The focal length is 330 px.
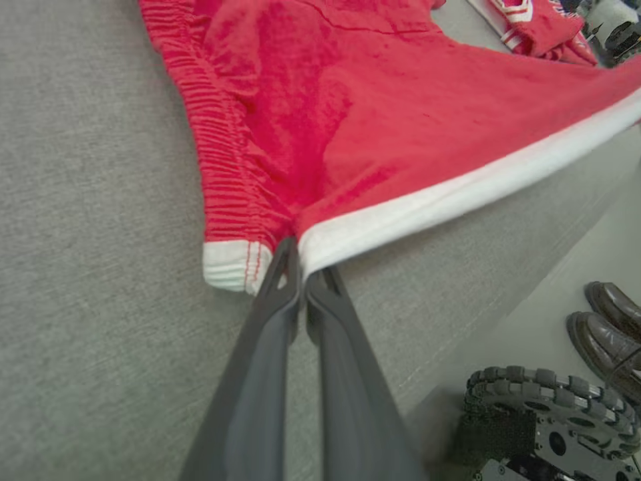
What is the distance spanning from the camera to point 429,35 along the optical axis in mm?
259

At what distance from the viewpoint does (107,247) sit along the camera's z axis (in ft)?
0.374

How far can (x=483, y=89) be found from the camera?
245 millimetres

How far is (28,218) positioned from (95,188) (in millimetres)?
25

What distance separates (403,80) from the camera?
228 mm

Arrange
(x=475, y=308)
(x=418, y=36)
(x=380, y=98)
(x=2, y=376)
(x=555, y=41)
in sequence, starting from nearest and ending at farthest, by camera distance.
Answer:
(x=2, y=376) < (x=475, y=308) < (x=380, y=98) < (x=418, y=36) < (x=555, y=41)

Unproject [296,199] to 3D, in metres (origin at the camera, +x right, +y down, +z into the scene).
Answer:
(-0.011, -0.019, 0.149)

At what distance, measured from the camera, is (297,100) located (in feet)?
0.583

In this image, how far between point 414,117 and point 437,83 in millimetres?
52

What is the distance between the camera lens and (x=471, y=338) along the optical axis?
17.4 cm

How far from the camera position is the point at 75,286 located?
106mm

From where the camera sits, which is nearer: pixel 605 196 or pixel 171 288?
pixel 171 288

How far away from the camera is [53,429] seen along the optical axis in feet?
0.303

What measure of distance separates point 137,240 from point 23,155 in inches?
2.21

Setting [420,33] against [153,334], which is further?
[420,33]

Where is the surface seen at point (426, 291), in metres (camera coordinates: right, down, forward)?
(0.053, 0.025, 0.169)

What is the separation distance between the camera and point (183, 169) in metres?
0.136

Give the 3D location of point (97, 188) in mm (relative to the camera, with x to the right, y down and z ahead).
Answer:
(-88, -21, 120)

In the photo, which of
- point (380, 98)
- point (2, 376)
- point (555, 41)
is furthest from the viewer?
point (555, 41)

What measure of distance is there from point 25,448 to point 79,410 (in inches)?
0.66

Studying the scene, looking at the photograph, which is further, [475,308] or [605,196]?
[605,196]

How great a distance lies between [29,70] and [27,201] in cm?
6.8

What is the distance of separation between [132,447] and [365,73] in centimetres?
23.0
